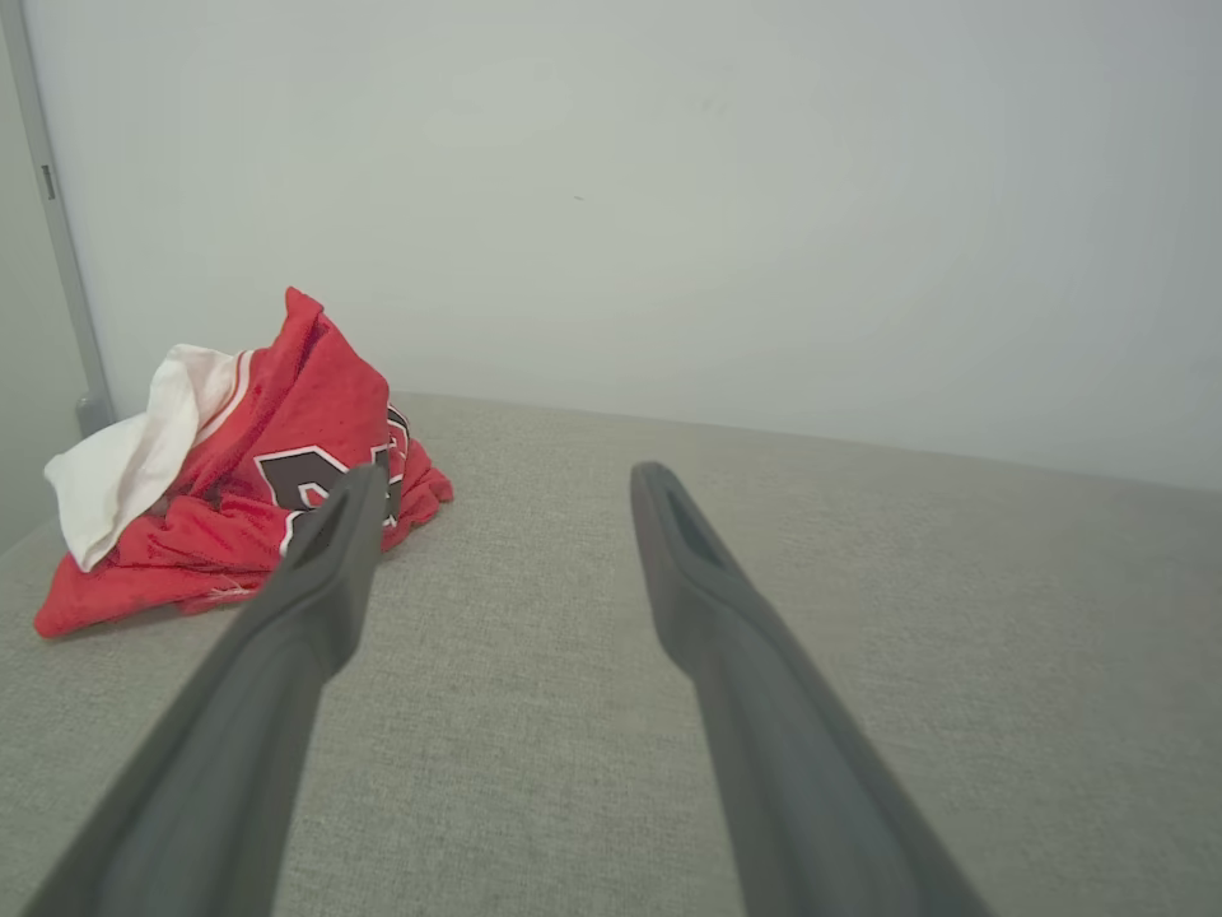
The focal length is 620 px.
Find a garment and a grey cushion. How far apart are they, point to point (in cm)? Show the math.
Garment: at (304, 422), depth ≈ 29.2 cm
Grey cushion: at (1073, 632), depth ≈ 29.8 cm
Gap across the image ≈ 39.2 cm
Depth gap = 29.8 - 29.2 = 0.6 cm
Straight-line distance = sqrt(gap across the image^2 + depth gap^2) = sqrt(39.2^2 + 0.6^2) = 39.2 cm
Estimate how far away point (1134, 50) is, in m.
0.49
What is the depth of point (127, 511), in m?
0.30
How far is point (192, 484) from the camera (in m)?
0.32
